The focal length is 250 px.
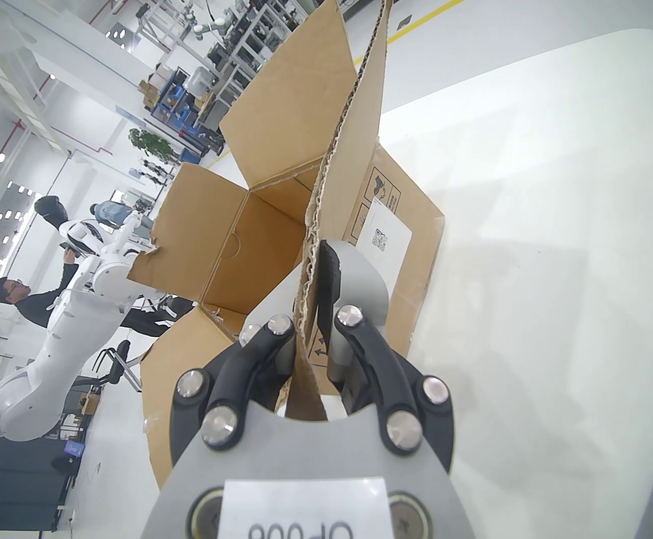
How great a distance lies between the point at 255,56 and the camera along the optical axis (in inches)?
160.49

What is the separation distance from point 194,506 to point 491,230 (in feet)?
1.074

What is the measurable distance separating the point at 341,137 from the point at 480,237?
234 mm

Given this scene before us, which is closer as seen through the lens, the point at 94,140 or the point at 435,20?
the point at 435,20

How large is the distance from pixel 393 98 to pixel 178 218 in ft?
5.548

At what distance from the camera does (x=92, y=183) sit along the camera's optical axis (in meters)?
5.457

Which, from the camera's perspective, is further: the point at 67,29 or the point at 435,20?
the point at 67,29

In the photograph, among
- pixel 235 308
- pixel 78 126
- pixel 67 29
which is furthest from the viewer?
pixel 78 126

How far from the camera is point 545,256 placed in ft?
0.731

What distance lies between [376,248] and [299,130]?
5.85 inches

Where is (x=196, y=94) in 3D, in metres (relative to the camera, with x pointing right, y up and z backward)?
(-2.308, 3.185, -4.577)

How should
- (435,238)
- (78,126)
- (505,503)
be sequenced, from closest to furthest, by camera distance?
(505,503), (435,238), (78,126)

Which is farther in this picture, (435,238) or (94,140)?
(94,140)

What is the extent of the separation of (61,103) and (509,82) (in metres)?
7.529

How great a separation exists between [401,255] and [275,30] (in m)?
5.595

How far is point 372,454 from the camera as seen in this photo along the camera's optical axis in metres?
0.052

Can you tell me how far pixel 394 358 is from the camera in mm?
72

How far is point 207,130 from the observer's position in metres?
4.891

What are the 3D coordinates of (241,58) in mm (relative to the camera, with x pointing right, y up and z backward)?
(-1335, 3566, -4178)

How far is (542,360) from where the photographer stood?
0.646 ft

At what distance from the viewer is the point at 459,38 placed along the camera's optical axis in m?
1.301

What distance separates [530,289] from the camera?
223 mm

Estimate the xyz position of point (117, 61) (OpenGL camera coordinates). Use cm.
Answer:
(-376.1, 375.7, -426.2)
